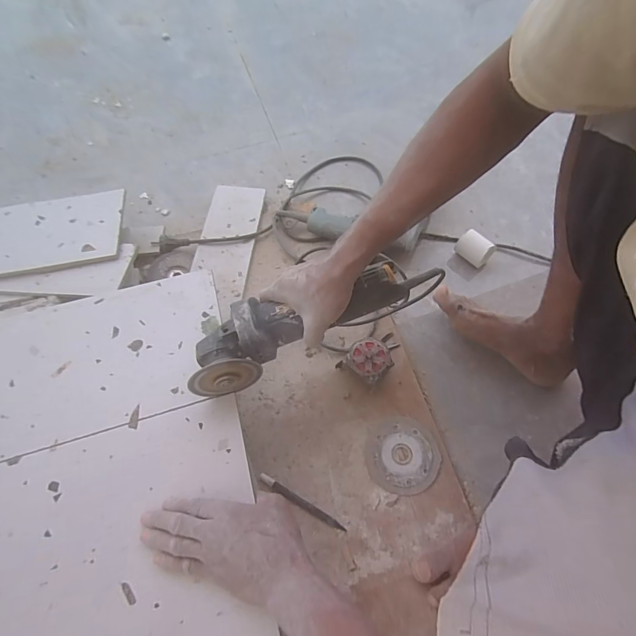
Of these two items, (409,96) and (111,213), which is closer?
(111,213)

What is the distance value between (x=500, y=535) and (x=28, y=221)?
2.585ft

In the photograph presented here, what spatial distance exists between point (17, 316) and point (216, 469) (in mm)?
371

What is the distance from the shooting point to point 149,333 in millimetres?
529

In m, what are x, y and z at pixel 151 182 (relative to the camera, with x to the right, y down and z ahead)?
(-0.356, -0.288, 0.819)

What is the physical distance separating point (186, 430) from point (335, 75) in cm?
94.2

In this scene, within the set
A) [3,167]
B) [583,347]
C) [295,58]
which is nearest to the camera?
[583,347]

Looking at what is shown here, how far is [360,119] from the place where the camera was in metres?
0.91

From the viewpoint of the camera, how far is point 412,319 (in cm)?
65.7

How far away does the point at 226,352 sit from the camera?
45.3cm

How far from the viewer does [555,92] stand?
0.28 m

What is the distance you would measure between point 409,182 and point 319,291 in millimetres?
144

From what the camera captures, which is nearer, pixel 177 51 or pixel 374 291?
pixel 374 291

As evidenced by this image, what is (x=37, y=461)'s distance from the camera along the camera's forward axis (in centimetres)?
45.4

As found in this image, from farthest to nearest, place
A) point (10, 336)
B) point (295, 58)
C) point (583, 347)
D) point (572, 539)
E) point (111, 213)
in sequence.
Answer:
1. point (295, 58)
2. point (111, 213)
3. point (10, 336)
4. point (583, 347)
5. point (572, 539)

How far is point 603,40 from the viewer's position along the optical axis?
226 mm

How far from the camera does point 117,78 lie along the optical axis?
0.97 m

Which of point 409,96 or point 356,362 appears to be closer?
point 356,362

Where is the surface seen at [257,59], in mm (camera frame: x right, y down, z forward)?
(-160, -678, 1007)

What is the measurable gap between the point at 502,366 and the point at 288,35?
1.03 meters

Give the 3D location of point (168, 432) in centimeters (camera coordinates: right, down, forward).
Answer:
(-18.2, 13.9, 46.8)

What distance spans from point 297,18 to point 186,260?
2.848 ft

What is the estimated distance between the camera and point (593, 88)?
0.833 ft
